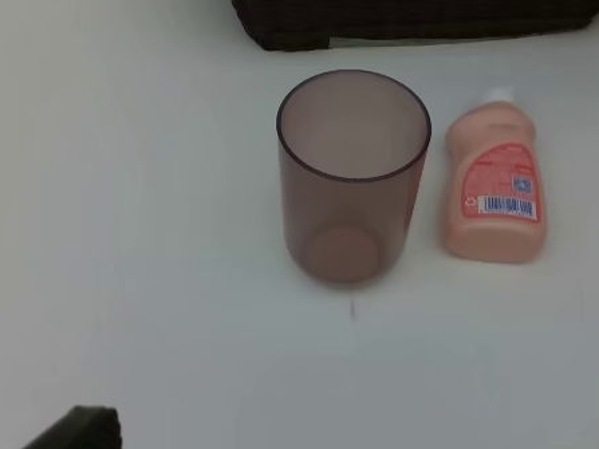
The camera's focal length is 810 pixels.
> Tell me the distance from the viewpoint to the mauve cup near x=353, y=172. Use centimeters.
37 centimetres
> For this image, determine the depth of the point at x=295, y=24. Use centimeters.
51 centimetres
> Length of the straight line joining the point at x=252, y=251 and the point at x=377, y=156 in centimeters?
10 centimetres
> Distance of the mauve cup near x=353, y=172 relative to the point at x=286, y=6 in centimeters?
17 centimetres
> Give me the range from the camera to the point at x=377, y=156. Use centimeters.
37 centimetres
> what depth is the point at x=228, y=326 at
Use centimeters.
41 centimetres
> How far away does the point at x=153, y=353 sit from the point where this was shot in centimeters?
40 centimetres
> How far do you reckon the point at x=295, y=24 is from the point at x=153, y=353 in centimeters?
23 centimetres
